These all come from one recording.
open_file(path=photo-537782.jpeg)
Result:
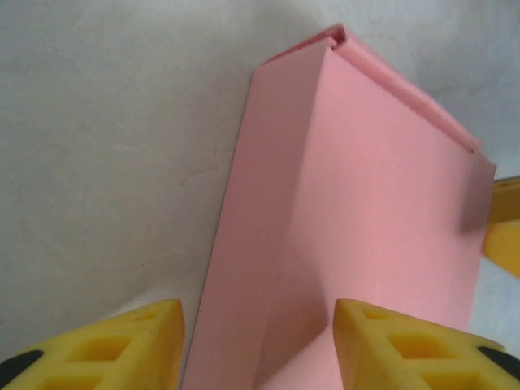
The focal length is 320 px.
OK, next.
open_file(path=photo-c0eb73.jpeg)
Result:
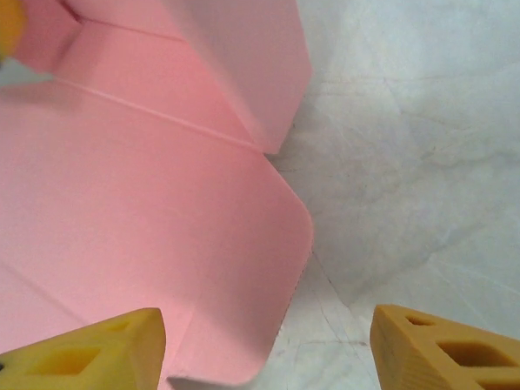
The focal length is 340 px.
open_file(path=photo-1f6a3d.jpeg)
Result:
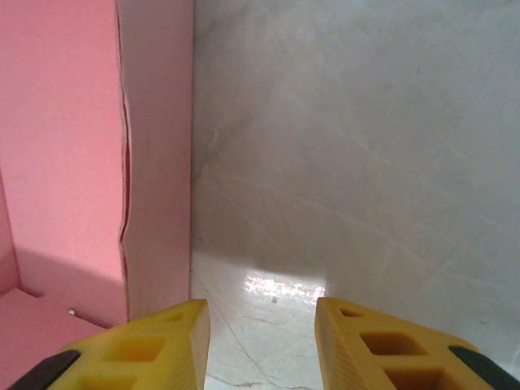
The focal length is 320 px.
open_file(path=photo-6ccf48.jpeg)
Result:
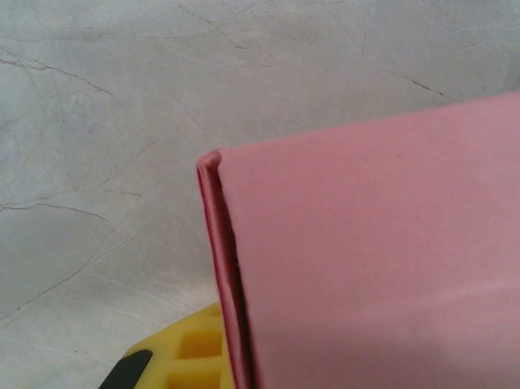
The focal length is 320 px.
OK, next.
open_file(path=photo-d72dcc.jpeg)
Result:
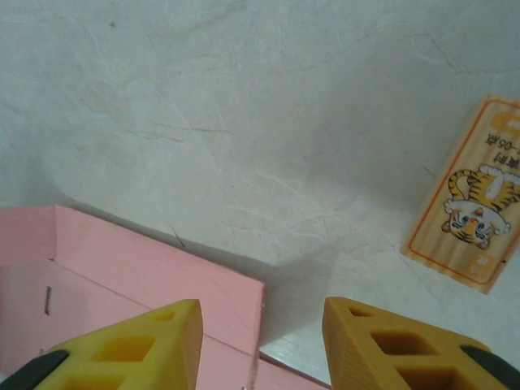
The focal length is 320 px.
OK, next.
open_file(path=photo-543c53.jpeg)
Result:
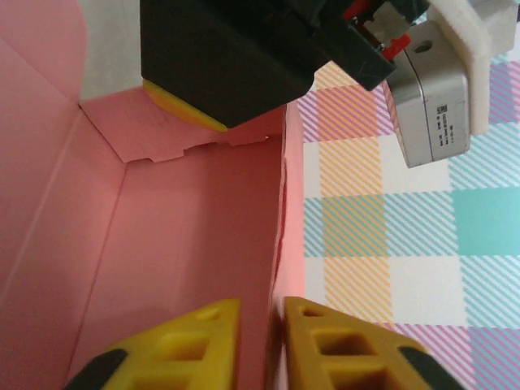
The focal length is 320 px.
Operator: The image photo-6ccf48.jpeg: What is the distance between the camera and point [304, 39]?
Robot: Approximately 0.152 metres.
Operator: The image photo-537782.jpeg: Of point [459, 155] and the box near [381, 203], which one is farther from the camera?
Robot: Point [459, 155].
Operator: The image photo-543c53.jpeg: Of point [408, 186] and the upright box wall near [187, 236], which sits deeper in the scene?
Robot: Point [408, 186].
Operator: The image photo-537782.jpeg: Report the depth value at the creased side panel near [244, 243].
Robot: Approximately 0.101 metres.
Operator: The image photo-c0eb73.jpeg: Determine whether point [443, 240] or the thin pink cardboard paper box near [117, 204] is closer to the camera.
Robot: Point [443, 240].
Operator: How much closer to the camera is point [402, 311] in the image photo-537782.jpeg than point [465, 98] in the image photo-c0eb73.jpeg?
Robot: 0.024 metres.
